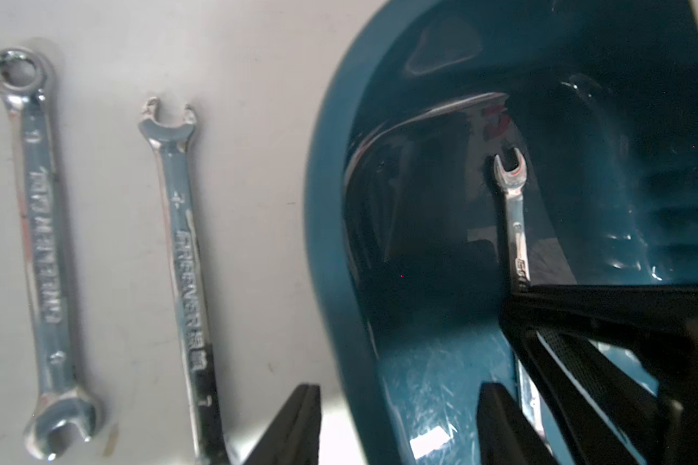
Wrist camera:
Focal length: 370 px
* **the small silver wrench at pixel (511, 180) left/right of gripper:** right
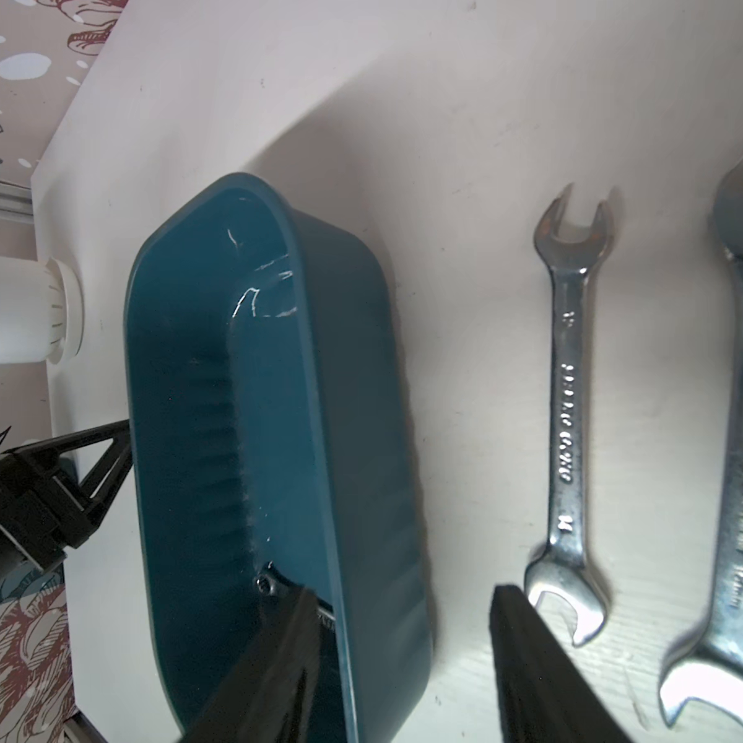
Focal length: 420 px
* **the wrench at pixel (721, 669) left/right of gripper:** right
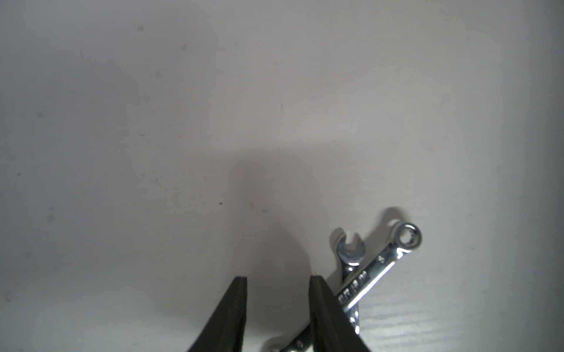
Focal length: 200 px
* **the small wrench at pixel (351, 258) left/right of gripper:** right
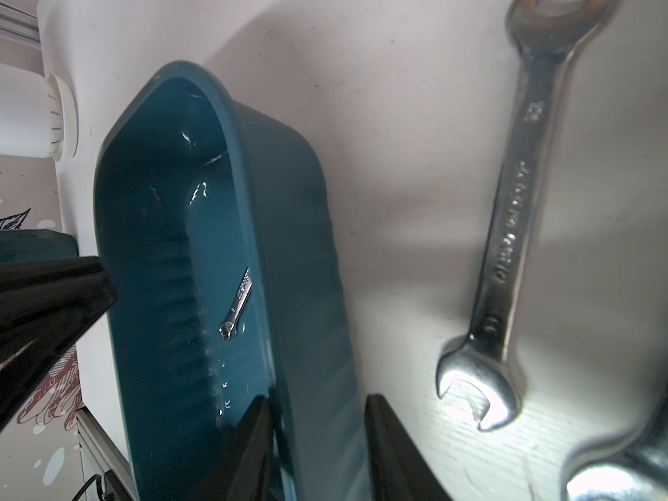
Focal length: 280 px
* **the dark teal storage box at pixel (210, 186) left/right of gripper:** left
